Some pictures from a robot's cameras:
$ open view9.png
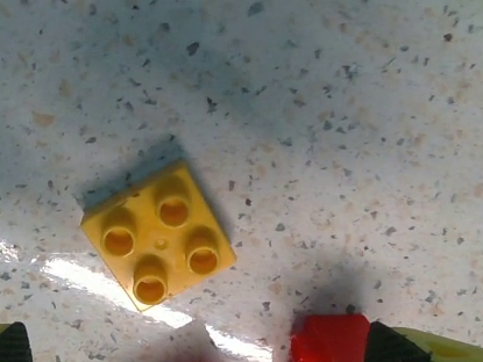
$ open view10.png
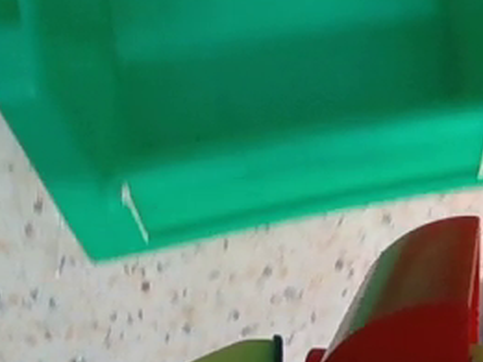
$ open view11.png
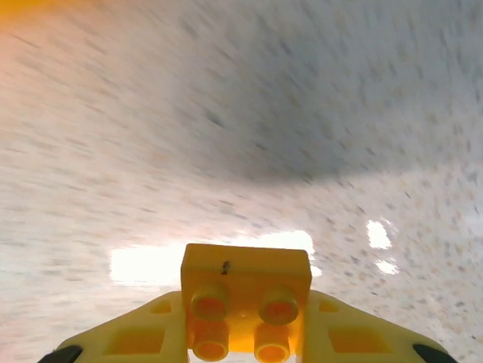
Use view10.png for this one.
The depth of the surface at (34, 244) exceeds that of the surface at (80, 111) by 2.3 in.
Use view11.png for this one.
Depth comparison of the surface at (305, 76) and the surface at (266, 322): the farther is the surface at (305, 76).
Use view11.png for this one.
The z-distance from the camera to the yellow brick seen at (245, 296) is 3.1 in.
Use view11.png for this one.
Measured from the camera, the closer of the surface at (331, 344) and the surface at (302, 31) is the surface at (331, 344).
